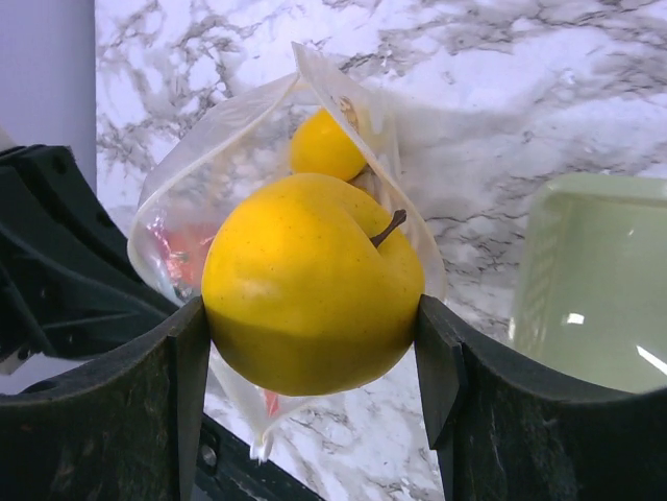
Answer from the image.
(1) Measured from the camera, is the surface at (570, 268) farther than the surface at (350, 320)?
A. No B. Yes
Solution: B
(2) Measured from the camera, is the surface at (644, 65) farther than the surface at (482, 411)?
A. Yes B. No
Solution: A
(3) Measured from the camera, is the surface at (544, 172) farther than the surface at (375, 399)?
A. No B. Yes
Solution: A
(4) Depth of the surface at (329, 153) from the viewer?
A. 1.257 m B. 0.319 m C. 0.633 m D. 2.495 m
Solution: B
